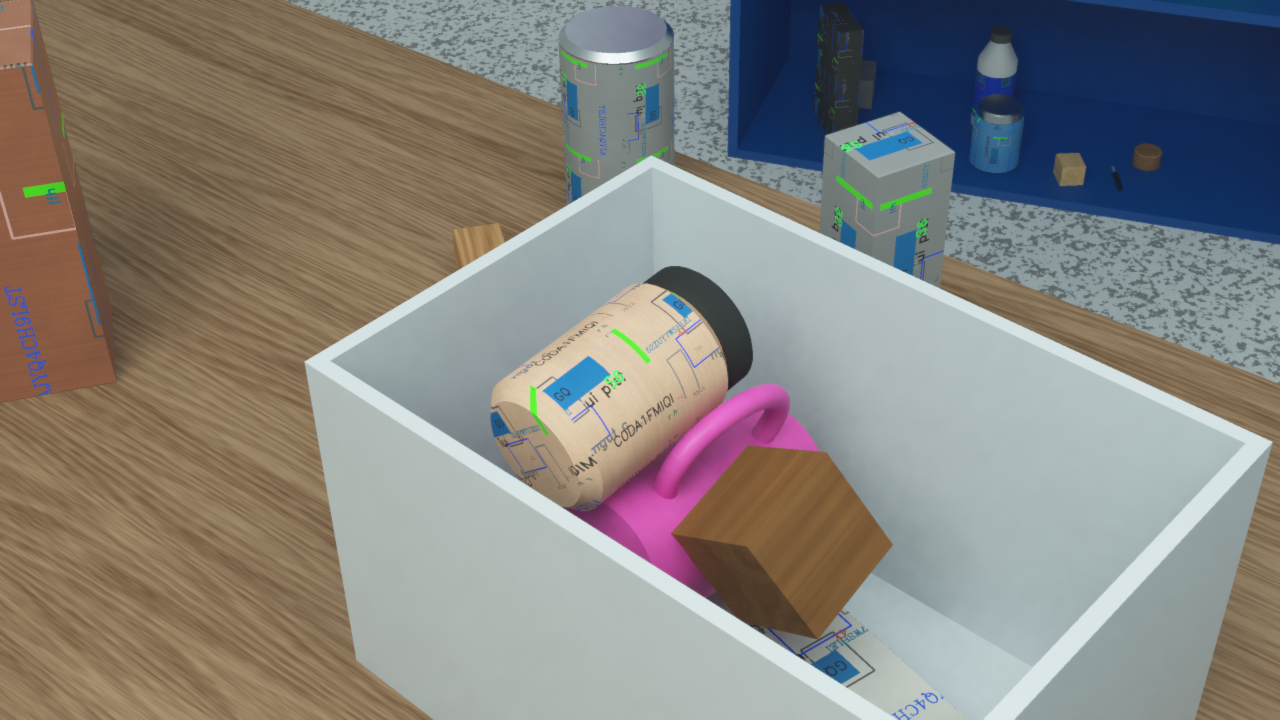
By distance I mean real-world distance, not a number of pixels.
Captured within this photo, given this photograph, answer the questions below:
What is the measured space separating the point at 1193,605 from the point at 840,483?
13.6 centimetres

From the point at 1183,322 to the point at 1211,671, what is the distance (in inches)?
57.05

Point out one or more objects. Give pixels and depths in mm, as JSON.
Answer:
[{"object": "cube", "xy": [783, 539], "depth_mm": 637}, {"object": "can", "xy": [615, 94], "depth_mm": 964}]

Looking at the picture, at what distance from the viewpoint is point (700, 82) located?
2622mm

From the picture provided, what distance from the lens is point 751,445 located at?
717 millimetres

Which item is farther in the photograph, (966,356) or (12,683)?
(12,683)

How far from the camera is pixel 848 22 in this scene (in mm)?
2360

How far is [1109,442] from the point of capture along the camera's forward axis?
65.9cm

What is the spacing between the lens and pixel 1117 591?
1.833 ft

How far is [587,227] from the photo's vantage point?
751 mm

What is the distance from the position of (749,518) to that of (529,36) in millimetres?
2195

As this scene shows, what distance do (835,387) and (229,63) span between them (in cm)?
62.7

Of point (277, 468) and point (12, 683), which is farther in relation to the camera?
point (277, 468)

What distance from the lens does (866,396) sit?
0.74 metres

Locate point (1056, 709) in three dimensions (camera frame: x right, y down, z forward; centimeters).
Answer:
(13.3, 11.2, 54.8)

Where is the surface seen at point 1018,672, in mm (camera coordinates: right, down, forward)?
(166, 137, 751)

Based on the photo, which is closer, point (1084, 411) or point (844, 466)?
point (1084, 411)

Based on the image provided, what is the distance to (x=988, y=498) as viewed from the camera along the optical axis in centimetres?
72.1
